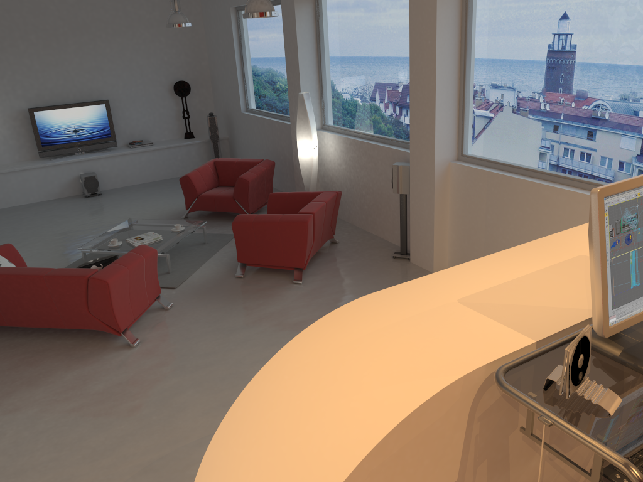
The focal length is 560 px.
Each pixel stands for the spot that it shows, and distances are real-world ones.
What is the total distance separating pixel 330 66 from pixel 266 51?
204 cm

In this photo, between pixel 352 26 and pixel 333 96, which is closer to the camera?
pixel 352 26

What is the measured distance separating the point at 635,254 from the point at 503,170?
161 inches

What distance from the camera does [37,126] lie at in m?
9.82

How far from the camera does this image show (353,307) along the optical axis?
1.74m

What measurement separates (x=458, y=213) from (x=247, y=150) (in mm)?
5645

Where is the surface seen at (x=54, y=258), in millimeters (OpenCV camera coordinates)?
(-3424, 230, 7153)

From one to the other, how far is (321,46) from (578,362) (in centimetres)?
703

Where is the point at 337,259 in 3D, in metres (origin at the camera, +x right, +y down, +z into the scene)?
(0.19, 0.22, 6.58)

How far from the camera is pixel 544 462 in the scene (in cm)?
168

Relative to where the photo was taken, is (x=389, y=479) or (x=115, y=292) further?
(x=115, y=292)

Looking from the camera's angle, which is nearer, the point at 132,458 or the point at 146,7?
the point at 132,458

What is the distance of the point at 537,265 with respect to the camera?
76.0 inches

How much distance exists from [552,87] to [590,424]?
4.04 metres

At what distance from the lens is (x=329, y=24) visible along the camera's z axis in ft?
24.0

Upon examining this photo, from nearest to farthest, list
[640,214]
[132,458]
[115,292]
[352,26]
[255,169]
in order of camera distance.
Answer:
[640,214]
[132,458]
[115,292]
[352,26]
[255,169]

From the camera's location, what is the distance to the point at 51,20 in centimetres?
968

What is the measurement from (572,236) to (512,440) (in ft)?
3.12

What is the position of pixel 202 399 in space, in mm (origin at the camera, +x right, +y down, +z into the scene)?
(-896, 1194, 4195)

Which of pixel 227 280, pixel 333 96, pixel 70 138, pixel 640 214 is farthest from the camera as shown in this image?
pixel 70 138

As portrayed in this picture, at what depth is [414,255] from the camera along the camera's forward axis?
6.27 m

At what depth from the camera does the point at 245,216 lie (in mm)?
6109

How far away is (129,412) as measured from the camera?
411 cm
